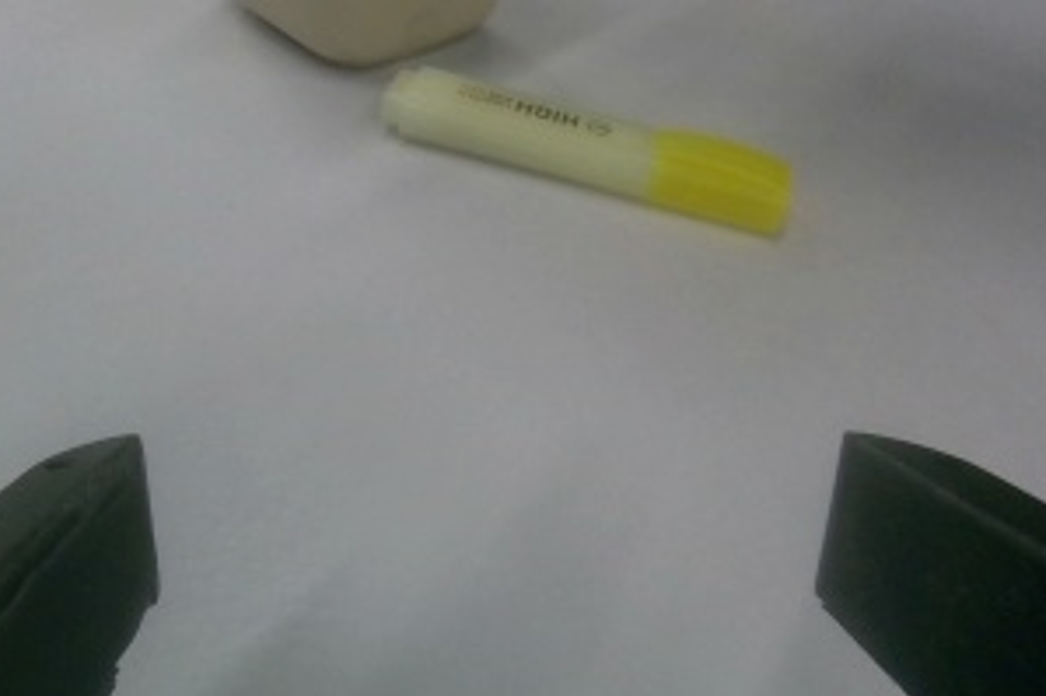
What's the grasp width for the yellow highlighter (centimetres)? Approx. 1.9 centimeters.
